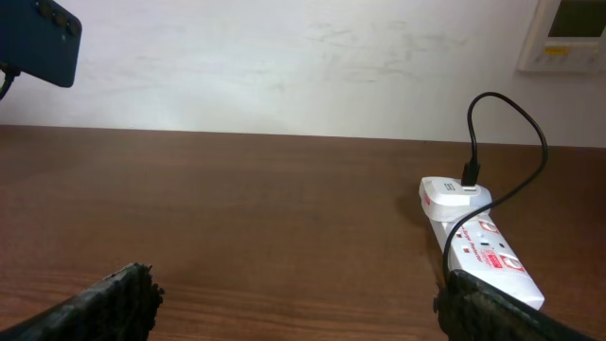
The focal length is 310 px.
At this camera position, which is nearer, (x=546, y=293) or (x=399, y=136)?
(x=546, y=293)

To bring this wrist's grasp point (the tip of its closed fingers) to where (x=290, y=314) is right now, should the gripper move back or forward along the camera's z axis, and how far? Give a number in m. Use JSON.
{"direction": "forward", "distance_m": 0.178}

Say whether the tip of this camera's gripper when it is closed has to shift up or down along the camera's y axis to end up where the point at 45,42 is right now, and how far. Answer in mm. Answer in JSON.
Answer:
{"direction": "up", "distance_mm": 155}

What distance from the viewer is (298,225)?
381 millimetres

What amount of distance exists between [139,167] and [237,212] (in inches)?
8.84

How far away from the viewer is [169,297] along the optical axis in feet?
0.942

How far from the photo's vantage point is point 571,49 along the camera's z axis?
1.673 feet

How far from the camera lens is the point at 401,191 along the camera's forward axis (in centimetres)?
45.1

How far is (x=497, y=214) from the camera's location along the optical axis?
40.5cm

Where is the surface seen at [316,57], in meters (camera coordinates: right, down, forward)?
(0.030, -0.204, 0.557)

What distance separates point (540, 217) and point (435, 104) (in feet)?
0.872

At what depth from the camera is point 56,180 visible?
472 millimetres

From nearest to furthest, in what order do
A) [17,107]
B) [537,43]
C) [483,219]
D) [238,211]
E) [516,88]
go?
[483,219], [238,211], [537,43], [516,88], [17,107]

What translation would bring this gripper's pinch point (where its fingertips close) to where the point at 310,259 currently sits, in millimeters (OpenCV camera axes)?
(11, 62, 237)

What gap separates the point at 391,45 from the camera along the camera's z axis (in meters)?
0.538

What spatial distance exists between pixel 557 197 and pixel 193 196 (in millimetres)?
527

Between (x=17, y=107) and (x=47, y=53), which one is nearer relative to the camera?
(x=47, y=53)

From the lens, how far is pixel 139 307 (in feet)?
0.285

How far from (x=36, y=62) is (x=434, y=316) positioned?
0.430m

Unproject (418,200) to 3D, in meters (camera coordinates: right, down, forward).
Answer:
(0.168, 0.044, 0.434)

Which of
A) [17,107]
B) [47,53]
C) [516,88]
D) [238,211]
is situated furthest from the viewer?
[17,107]

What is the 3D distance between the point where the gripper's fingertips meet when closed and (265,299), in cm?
21.3

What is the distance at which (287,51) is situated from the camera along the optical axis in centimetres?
55.6

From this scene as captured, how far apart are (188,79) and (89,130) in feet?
0.853

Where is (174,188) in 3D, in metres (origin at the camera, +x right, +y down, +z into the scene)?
(-0.187, 0.028, 0.457)

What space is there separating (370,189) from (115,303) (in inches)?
16.07

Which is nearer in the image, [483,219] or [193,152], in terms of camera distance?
[483,219]
